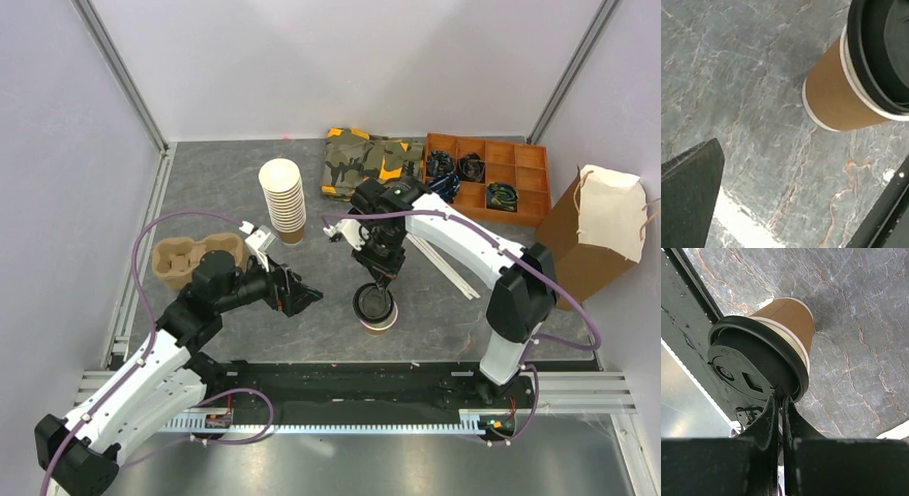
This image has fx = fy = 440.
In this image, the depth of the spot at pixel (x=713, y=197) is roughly 0.148m.
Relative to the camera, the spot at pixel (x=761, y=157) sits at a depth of 0.345m.
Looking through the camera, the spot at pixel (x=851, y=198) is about 0.367m away.
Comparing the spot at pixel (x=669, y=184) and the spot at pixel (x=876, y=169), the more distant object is the spot at pixel (x=876, y=169).
